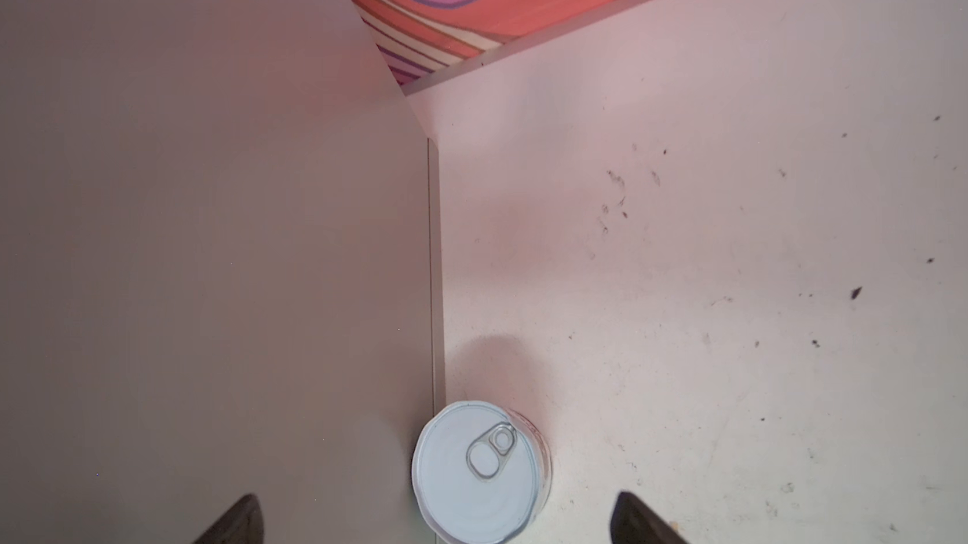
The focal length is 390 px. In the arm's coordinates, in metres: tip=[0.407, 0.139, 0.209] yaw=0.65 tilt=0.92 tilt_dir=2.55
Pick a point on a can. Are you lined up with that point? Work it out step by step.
Can: pixel (481, 471)
Going straight down, the gripper lands at: (524, 483)
Gap right in the image ≈ -0.024 m
Gap up in the image ≈ 0.005 m
Image right, in the arm's axes = (cos(yaw), sin(yaw)) = (cos(0.65), sin(0.65)) = (0.796, 0.605)
Image up, in the arm's axes = (-sin(yaw), cos(yaw)) = (-0.605, 0.796)
Move = gap right * image right + gap up * image up = -0.024 * (0.796, 0.605) + 0.005 * (-0.605, 0.796) = (-0.022, -0.011) m
Goal = tip + move = (0.407, 0.139) + (-0.022, -0.011) = (0.385, 0.128) m
Length of the move = sqrt((-0.022)^2 + (-0.011)^2) = 0.025 m
Lined up (within 0.02 m)? 0.025 >= 0.02, so no
